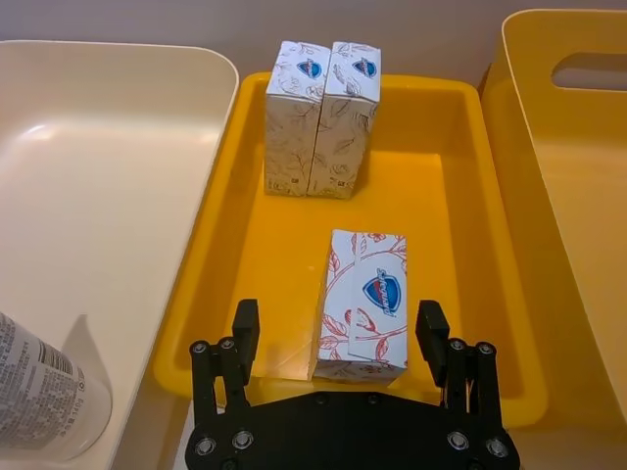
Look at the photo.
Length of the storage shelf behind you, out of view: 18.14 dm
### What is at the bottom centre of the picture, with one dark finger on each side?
Your black gripper

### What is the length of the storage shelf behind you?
The storage shelf behind you is 18.14 dm long.

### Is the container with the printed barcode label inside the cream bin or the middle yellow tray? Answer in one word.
Cream

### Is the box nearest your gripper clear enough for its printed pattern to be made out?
Yes, its printed leafy pattern is clear enough to make out.

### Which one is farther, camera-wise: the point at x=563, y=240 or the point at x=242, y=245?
the point at x=242, y=245

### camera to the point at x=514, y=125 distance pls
0.218 m

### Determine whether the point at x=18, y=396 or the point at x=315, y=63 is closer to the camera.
the point at x=18, y=396

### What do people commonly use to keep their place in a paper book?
A bookmark

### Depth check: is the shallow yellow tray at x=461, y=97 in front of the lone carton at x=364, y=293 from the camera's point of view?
no

